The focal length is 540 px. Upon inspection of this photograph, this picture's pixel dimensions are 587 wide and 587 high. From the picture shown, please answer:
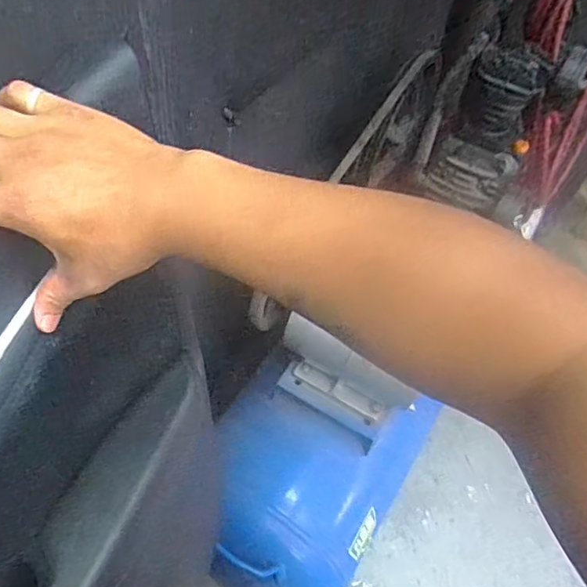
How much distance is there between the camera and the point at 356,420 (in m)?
0.995

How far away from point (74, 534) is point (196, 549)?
39.5cm

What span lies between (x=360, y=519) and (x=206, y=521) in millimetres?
320

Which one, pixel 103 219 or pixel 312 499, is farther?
pixel 312 499

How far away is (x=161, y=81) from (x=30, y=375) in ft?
1.505

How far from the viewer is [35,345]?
0.371 metres

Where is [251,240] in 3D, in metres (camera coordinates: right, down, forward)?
(-0.025, -0.026, 0.307)

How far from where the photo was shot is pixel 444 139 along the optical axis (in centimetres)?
123.4

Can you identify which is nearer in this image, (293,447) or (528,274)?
(528,274)

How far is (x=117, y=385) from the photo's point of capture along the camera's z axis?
1.572 ft

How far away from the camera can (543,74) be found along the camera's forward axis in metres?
1.135

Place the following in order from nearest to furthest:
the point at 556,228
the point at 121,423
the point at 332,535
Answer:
the point at 121,423 → the point at 332,535 → the point at 556,228

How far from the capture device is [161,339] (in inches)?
20.39

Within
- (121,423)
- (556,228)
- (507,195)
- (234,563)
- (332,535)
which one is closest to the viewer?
(121,423)

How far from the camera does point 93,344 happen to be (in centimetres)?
44.5

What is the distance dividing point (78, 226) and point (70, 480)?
257 millimetres

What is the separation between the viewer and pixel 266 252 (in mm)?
307

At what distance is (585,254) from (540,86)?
139.6 centimetres

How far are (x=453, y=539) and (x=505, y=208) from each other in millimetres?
867

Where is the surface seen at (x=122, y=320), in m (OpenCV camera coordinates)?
(-0.154, 0.026, 0.469)

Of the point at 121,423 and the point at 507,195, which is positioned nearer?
the point at 121,423

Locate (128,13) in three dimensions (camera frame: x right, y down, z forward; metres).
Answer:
(-0.179, -0.289, 0.610)

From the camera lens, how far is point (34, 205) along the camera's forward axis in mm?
303
